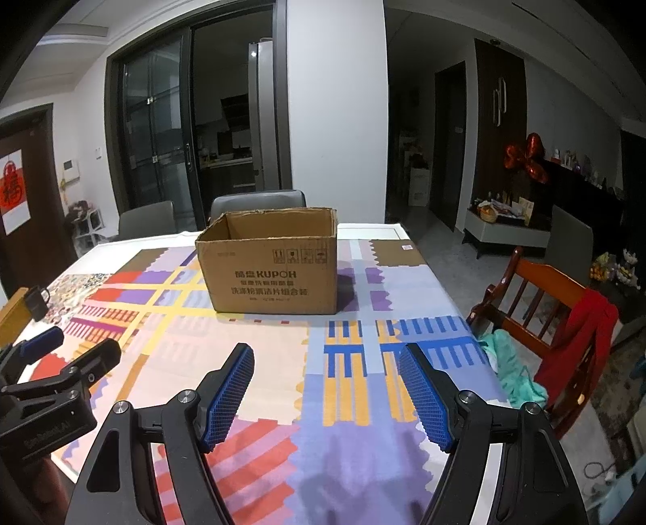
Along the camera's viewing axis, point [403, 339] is 37.5 cm out.
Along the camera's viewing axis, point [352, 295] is 48.0 cm out.
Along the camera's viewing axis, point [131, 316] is 42.5 cm out.
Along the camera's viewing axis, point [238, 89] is 259.1 cm out.
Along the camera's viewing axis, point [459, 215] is 246.4 cm out.
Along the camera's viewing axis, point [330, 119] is 123.3 cm out.
